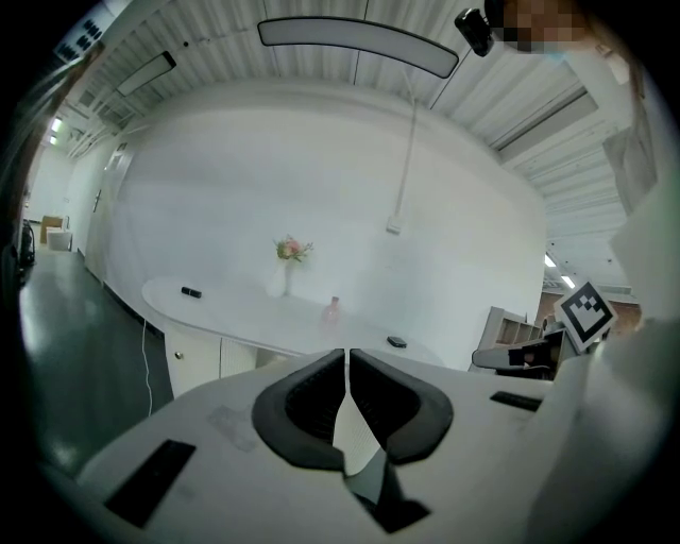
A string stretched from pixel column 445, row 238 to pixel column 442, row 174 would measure 48.6 centimetres.
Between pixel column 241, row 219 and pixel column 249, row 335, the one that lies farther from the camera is pixel column 241, row 219.
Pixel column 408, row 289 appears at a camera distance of 94.3 centimetres.
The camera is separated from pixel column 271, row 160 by 87.6 centimetres.
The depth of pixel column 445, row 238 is 95.7 centimetres.
